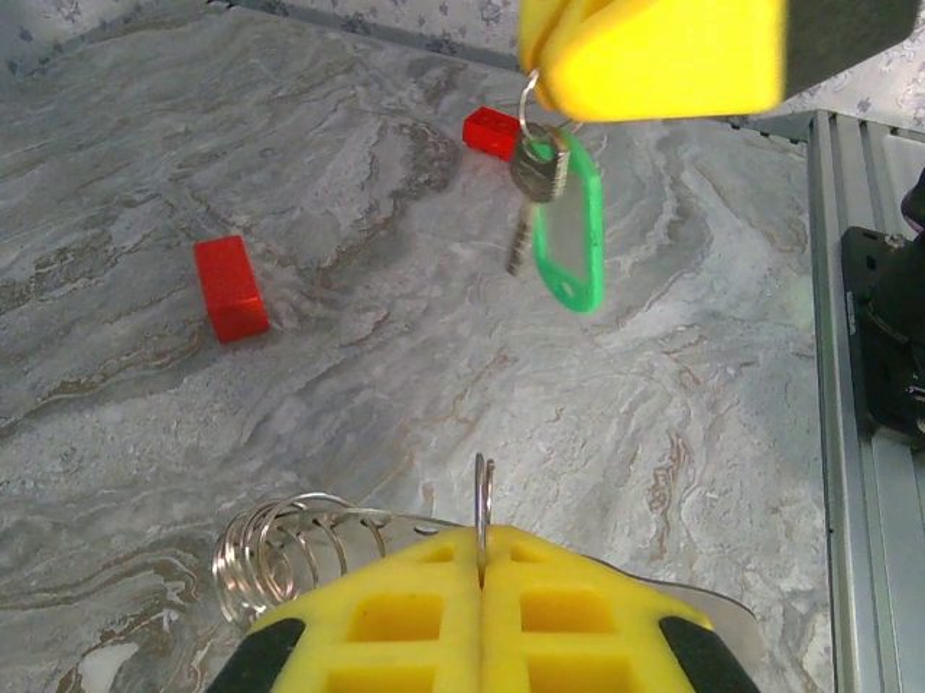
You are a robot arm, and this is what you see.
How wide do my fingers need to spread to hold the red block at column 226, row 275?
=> approximately 29 millimeters
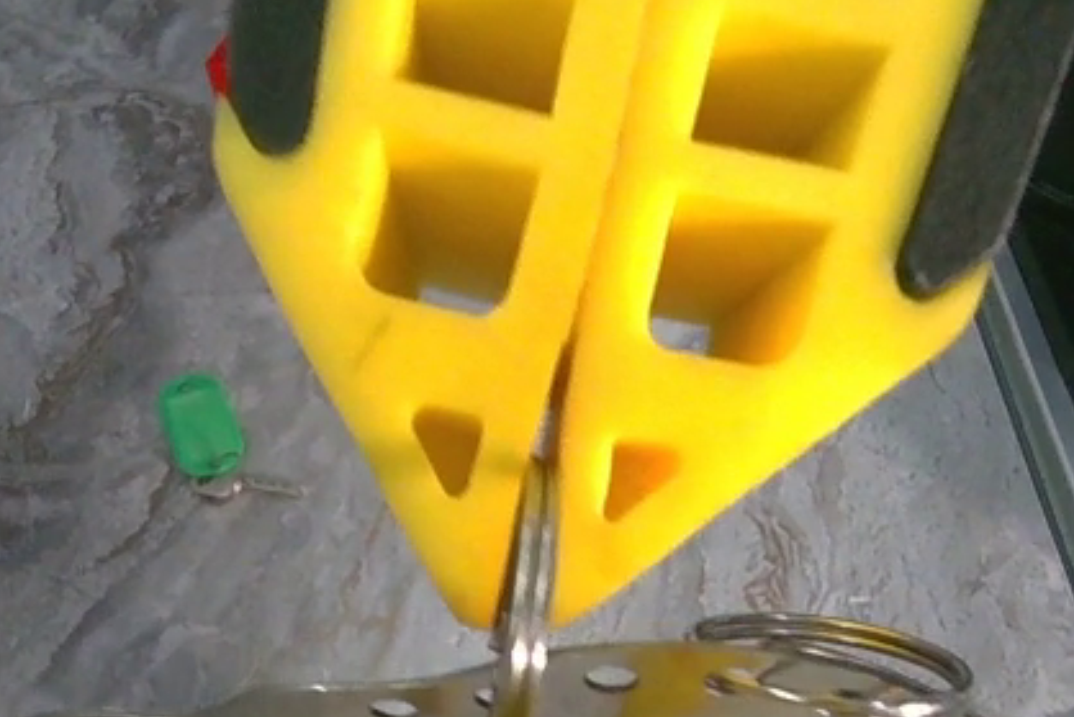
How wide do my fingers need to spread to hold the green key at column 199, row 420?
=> approximately 22 millimeters
